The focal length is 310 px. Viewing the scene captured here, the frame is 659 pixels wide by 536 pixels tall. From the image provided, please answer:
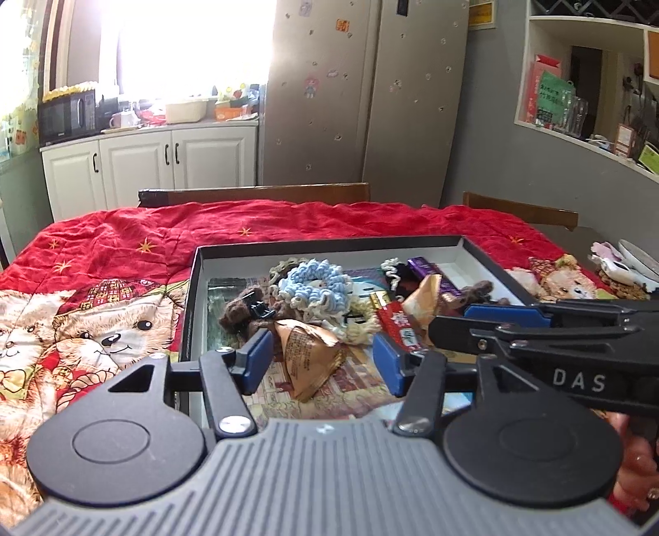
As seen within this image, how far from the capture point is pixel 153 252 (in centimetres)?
33.7

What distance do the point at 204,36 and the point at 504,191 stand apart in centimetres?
196.9

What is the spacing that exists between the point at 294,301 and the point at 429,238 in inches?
8.23

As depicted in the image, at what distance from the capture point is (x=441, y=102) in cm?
125.7

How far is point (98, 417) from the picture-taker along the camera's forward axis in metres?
0.053

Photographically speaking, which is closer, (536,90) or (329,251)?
(329,251)

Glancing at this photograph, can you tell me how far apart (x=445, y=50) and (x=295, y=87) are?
75.2cm

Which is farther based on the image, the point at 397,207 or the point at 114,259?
the point at 397,207

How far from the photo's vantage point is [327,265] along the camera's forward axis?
10.70 inches

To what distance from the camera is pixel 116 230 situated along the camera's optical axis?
0.371m

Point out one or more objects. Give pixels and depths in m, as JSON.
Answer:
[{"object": "crinkly brown packet", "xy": [311, 351], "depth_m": 0.192}]

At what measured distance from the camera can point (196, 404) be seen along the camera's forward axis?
17.0 centimetres

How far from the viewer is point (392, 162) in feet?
4.465

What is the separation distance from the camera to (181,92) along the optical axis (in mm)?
1580

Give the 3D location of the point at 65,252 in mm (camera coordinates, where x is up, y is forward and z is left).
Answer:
(14, 312, 363)

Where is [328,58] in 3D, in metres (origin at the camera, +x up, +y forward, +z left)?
(0.832, 1.057, -0.009)

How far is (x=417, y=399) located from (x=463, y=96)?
167.1cm

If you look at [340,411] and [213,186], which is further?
[213,186]
